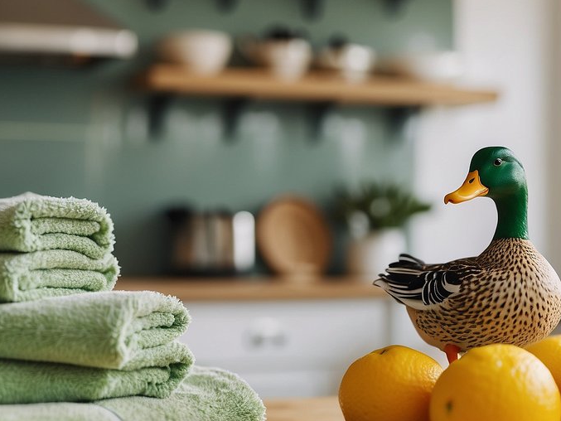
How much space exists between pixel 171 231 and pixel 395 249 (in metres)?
0.82

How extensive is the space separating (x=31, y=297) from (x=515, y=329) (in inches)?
15.9

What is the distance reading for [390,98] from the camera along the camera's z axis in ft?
11.5

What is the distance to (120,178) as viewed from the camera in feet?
11.4

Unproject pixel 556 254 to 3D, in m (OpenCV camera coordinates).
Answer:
(1.11, 0.18, 3.96)

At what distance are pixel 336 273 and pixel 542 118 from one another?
1.09 meters

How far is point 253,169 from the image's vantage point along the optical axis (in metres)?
3.64

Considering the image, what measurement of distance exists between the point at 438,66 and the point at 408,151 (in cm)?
41

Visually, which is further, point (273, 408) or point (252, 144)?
point (252, 144)

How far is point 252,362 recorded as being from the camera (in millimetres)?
2994

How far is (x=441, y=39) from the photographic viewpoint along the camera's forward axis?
12.8 feet

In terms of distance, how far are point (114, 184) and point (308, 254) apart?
75cm

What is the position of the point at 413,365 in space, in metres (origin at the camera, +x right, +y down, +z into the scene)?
(0.11, 0.13, 0.84)

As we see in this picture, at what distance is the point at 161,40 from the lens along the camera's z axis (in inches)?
135

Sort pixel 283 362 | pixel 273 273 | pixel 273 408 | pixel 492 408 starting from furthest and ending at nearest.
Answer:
pixel 273 273, pixel 283 362, pixel 273 408, pixel 492 408

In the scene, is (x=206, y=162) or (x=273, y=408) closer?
(x=273, y=408)

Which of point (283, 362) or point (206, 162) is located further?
point (206, 162)

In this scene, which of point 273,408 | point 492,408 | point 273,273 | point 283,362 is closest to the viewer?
point 492,408

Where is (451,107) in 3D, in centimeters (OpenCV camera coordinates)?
(66, -40, 386)

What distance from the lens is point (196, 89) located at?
129 inches

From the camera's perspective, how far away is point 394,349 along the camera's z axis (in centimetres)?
86

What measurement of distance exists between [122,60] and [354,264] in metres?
1.10

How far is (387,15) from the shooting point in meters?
3.83
